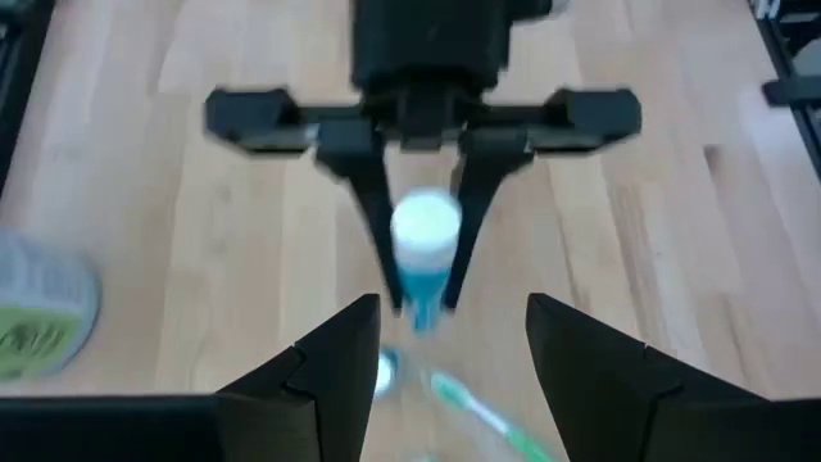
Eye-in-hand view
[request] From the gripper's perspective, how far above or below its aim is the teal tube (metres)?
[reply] Up 0.003 metres
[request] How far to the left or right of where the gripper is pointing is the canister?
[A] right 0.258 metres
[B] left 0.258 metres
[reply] [B]
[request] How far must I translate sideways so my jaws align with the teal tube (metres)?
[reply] Left 0.008 metres
